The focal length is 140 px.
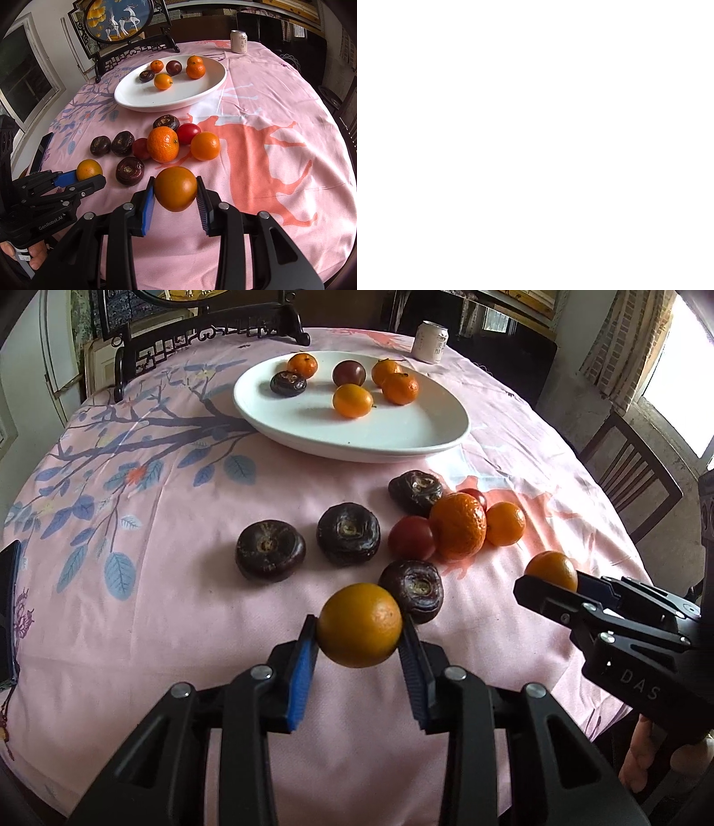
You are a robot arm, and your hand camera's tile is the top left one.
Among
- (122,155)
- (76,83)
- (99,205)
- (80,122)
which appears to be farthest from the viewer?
(76,83)

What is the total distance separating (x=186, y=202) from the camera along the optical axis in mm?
97

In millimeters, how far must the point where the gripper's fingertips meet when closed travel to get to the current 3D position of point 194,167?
48

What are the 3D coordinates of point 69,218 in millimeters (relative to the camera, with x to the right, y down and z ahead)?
(-89, 61, 75)

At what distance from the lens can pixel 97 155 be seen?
0.20 metres

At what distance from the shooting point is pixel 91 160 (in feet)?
0.50

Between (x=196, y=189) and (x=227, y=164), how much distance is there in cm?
7.7

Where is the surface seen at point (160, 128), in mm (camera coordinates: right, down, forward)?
(-20, -22, 170)

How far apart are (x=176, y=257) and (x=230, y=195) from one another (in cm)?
9.0

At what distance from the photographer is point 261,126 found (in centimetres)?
17.7

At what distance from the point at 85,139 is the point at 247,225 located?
321 mm

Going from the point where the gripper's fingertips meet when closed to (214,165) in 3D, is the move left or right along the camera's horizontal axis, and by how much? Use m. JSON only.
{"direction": "right", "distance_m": 0.046}

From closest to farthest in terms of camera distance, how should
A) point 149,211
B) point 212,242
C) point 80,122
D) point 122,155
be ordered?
point 149,211 < point 212,242 < point 122,155 < point 80,122

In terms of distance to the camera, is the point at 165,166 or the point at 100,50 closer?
the point at 165,166

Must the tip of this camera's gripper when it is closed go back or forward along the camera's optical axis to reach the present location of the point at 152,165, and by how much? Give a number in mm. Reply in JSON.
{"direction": "forward", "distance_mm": 56}

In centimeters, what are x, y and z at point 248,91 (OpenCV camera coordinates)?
(14.5, -11.0, 23.7)

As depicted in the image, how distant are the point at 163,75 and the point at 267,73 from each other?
271mm

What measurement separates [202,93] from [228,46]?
1.533ft

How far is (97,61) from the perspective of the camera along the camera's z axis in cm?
46.8

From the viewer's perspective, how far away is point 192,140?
6.53 inches

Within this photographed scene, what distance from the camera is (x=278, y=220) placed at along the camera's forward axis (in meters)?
0.10

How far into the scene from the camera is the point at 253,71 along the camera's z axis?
28.3cm

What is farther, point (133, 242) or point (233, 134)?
point (233, 134)

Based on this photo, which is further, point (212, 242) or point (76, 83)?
point (76, 83)

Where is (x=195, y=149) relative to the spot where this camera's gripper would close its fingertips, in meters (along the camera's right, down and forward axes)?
(0.020, -0.032, 0.029)

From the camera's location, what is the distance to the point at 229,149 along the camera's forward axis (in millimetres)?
174

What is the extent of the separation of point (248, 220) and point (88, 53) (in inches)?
29.16
